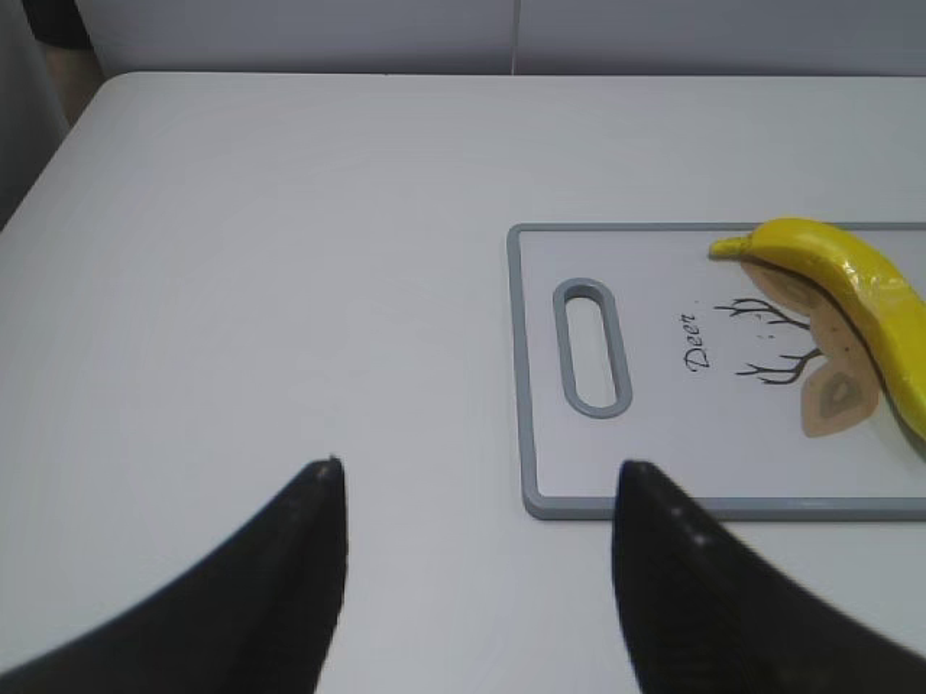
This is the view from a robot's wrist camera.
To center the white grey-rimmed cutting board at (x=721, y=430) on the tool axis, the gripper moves 14 cm to the right and 12 cm down.
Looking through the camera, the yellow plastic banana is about 44 cm away.
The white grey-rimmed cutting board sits 41 cm from the camera.
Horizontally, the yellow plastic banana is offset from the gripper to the right.
